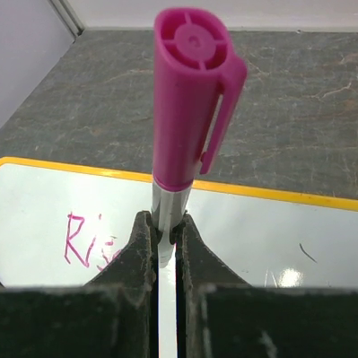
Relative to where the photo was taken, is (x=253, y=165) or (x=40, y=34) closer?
(x=253, y=165)

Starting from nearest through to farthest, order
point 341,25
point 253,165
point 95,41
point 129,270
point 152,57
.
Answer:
point 129,270
point 253,165
point 341,25
point 152,57
point 95,41

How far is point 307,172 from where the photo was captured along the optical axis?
41.1 centimetres

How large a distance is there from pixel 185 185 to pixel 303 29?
0.550 m

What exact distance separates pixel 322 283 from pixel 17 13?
2.715 ft

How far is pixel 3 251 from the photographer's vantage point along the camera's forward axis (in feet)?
1.000

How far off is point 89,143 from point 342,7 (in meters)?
0.444

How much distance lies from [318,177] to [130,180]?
0.805ft

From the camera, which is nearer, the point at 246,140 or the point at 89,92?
the point at 246,140

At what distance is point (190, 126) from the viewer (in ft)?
0.204

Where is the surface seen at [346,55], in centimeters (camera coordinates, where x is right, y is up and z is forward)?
(23.2, 17.0, 48.6)

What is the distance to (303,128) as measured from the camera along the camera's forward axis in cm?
44.6

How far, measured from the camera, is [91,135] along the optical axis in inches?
23.48

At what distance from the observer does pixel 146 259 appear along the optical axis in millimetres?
94

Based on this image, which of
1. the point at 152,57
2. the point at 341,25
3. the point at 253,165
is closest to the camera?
the point at 253,165

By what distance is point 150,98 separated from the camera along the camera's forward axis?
0.592m

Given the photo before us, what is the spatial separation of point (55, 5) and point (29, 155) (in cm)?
41.3

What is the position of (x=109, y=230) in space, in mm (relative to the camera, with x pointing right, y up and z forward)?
(-51, -38, 258)

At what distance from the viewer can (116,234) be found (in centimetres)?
25.6

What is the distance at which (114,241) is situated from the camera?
0.256 metres

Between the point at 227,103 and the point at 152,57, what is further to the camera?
the point at 152,57

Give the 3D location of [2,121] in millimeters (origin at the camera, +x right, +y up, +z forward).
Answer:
(-403, 131, 788)

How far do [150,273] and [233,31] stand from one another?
0.601 metres
